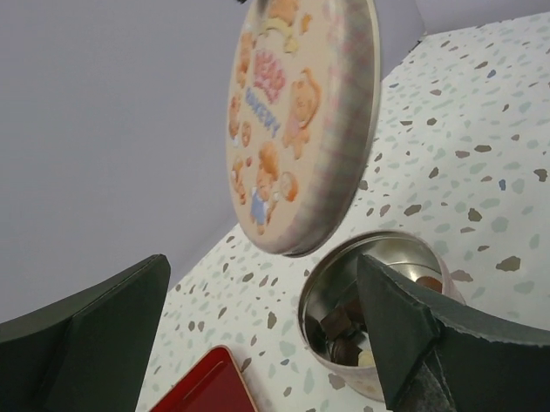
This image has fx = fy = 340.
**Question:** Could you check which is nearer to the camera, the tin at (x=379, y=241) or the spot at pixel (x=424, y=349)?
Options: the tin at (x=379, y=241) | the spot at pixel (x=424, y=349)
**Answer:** the spot at pixel (x=424, y=349)

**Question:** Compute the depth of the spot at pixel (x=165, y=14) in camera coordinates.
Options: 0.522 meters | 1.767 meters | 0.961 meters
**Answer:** 0.522 meters

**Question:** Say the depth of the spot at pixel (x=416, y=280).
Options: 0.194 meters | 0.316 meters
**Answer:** 0.316 meters

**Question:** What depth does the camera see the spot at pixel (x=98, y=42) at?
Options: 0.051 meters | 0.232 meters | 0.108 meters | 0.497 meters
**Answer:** 0.497 meters

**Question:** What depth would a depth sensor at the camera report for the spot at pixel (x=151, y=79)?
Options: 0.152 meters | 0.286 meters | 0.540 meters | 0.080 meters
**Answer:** 0.540 meters

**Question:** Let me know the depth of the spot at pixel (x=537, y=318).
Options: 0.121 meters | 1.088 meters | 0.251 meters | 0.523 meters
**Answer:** 0.251 meters

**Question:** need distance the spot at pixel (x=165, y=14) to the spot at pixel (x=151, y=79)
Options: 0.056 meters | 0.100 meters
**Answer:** 0.100 meters

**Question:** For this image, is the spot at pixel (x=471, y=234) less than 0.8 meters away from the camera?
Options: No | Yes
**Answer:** Yes

